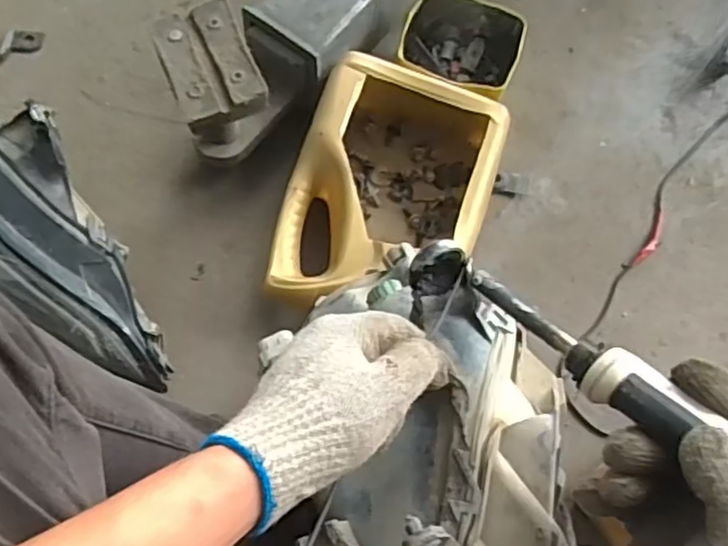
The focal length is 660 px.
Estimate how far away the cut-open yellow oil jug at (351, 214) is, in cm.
73.9
